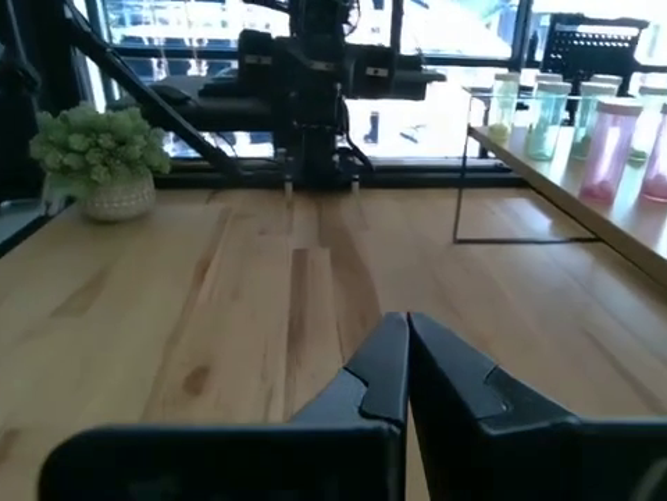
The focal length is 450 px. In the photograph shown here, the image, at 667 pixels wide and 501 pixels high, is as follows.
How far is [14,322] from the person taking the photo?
41.1 cm

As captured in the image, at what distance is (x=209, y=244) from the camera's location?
553 mm

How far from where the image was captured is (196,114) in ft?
3.421

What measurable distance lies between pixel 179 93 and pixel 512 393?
109.1 cm

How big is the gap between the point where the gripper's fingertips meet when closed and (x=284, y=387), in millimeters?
250

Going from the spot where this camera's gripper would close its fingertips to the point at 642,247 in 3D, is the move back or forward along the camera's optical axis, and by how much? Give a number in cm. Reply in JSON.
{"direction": "forward", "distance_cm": 11.6}

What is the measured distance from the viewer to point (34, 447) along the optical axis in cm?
29.2

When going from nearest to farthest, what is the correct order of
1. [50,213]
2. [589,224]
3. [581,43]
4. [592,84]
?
[589,224]
[592,84]
[50,213]
[581,43]

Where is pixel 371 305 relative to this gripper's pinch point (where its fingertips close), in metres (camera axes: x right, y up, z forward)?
(0.019, -0.034, 0.327)

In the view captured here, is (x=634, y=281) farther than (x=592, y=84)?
Yes

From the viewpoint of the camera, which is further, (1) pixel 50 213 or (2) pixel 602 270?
(1) pixel 50 213

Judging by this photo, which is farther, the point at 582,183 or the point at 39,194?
the point at 39,194

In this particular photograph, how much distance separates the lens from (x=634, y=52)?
92.63 inches

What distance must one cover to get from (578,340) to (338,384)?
38.8 cm

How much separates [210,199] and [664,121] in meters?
0.576

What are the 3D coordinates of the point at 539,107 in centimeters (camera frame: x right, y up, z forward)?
(18.1, 12.5, 37.9)

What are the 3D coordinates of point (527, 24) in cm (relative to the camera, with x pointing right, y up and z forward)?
(145.2, 169.1, 324.7)

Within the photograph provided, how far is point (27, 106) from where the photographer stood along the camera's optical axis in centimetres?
68.1

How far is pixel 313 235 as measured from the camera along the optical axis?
577mm

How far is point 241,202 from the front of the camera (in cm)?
68.0

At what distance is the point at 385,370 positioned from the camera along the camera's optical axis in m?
0.073

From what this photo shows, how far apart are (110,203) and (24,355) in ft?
0.831

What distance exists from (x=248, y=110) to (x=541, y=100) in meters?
0.807

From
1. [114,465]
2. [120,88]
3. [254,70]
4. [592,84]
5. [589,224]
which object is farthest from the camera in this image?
[120,88]

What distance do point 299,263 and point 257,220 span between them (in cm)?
13.9

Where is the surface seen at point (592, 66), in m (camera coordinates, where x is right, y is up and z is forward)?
(1.429, 1.016, 2.361)

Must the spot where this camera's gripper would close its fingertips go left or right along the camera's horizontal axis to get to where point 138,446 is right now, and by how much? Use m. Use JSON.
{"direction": "left", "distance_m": 0.035}
